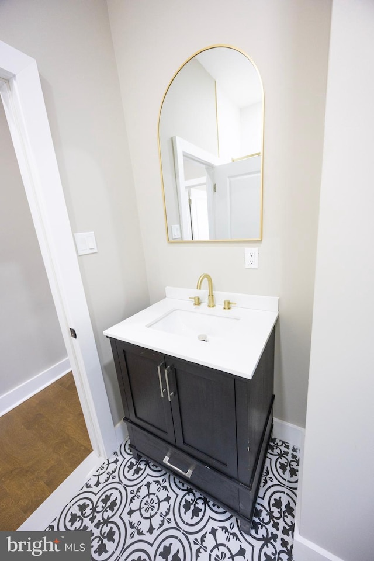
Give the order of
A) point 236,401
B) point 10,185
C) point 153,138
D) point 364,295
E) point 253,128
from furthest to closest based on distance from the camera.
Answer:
point 10,185, point 153,138, point 253,128, point 236,401, point 364,295

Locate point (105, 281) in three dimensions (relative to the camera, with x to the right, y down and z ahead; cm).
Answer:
(-49, 1, 134)

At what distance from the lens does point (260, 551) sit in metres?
0.96

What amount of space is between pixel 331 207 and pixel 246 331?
0.63 m

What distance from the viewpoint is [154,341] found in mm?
1025

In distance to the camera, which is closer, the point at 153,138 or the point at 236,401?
the point at 236,401

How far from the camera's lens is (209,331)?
1259mm

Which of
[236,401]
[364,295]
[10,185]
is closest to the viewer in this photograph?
[364,295]

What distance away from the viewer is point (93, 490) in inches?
49.2

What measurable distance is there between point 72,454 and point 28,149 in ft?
5.91

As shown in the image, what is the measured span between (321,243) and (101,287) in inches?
44.5

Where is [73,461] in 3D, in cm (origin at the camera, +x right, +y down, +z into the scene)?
(-73, 116, 143)

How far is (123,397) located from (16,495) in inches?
32.1

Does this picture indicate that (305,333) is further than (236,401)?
Yes

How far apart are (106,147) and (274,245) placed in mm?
1098

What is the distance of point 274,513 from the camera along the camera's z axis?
1.08 m

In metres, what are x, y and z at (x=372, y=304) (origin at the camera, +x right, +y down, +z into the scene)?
(0.50, 0.06, 0.60)

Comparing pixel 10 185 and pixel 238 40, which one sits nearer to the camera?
pixel 238 40

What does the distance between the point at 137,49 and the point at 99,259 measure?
1.18m

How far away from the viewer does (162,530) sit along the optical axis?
41.5 inches

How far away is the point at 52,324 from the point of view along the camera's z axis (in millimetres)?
2201

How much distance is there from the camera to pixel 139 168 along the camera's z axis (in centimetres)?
143

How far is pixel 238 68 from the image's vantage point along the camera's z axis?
105cm
